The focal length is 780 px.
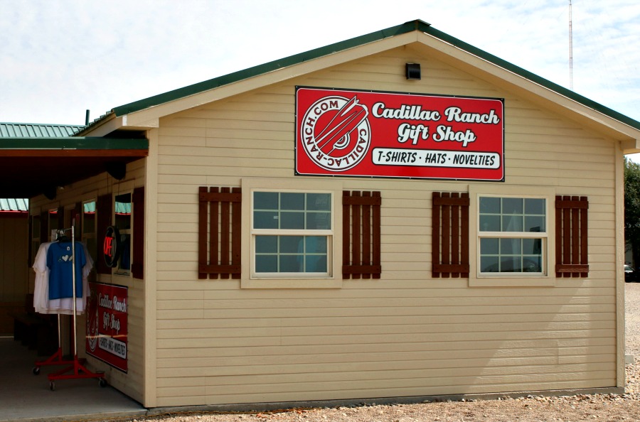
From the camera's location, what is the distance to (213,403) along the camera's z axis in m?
8.44

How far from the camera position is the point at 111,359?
9.57 meters

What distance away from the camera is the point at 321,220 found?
8.96m

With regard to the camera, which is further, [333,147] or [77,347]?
[77,347]

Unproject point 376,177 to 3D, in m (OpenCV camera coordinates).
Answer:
(0.66, -0.40, 9.15)

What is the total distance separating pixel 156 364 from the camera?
8.25m

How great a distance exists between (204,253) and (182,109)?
158 cm

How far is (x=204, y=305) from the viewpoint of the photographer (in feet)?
27.8

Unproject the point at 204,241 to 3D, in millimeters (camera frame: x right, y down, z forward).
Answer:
(-1255, 328, 8469)

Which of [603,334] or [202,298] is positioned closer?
[202,298]

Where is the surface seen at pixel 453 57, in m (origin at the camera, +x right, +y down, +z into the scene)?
(1.58, -1.83, 9.24)

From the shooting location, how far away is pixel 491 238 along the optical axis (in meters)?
9.60

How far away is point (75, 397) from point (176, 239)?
2250mm

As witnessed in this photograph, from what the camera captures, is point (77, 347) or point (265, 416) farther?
point (77, 347)

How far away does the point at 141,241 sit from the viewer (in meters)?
8.58

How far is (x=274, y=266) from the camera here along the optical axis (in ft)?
28.9

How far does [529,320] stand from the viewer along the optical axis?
9664 mm

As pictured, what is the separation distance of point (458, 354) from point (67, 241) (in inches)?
201

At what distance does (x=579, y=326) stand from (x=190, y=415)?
196 inches

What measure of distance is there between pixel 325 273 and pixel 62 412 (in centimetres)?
319

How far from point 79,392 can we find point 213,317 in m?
2.04
